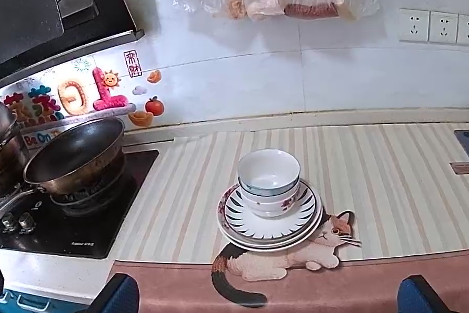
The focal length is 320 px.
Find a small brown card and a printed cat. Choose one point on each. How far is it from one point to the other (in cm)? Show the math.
Small brown card: at (461, 168), depth ≈ 69.7 cm
Printed cat: at (334, 232), depth ≈ 60.5 cm
Difference across the image ≈ 37.7 cm
Depth difference = 69.7 − 60.5 = 9.2 cm
Total distance = √(difference across the image² + depth difference²) = √(37.7² + 9.2²) = 38.8 cm
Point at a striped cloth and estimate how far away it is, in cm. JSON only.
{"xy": [392, 173], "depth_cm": 71.7}
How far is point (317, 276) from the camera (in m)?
0.535
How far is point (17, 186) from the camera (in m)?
0.785
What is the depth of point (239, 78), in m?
0.843
